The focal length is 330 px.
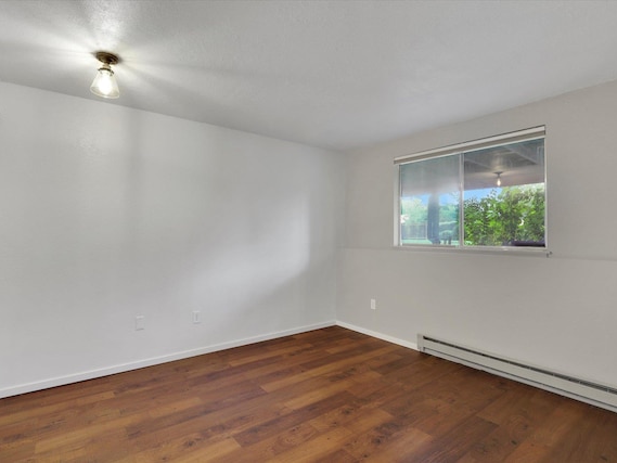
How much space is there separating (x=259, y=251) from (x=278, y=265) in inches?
12.3

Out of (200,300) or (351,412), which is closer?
(351,412)

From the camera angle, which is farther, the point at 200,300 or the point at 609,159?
the point at 200,300

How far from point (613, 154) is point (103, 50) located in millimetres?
3575

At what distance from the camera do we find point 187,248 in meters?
3.31

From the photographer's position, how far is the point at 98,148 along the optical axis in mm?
2850

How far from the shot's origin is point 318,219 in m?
4.37

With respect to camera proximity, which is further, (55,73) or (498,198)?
(498,198)

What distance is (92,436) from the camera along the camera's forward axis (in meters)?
2.00

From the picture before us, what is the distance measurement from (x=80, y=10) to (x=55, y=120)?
135cm

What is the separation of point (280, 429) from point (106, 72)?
8.54ft

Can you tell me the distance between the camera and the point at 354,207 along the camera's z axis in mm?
4438

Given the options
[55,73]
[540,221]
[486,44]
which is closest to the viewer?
[486,44]

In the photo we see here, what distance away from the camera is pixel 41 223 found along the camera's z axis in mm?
2617

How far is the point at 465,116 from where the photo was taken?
3097mm

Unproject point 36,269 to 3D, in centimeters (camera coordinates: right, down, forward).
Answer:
(-215, 30, 259)

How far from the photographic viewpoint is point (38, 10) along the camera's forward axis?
1691 millimetres

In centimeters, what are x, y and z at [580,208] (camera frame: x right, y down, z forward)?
(209, -17, 249)

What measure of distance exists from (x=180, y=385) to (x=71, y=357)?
3.10 ft

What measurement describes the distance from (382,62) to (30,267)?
3.05m

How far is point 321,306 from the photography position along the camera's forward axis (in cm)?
442

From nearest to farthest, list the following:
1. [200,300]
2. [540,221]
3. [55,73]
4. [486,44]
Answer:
[486,44] → [55,73] → [540,221] → [200,300]

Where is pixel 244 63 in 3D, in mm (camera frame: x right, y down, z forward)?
(-432, -1138, 2210)
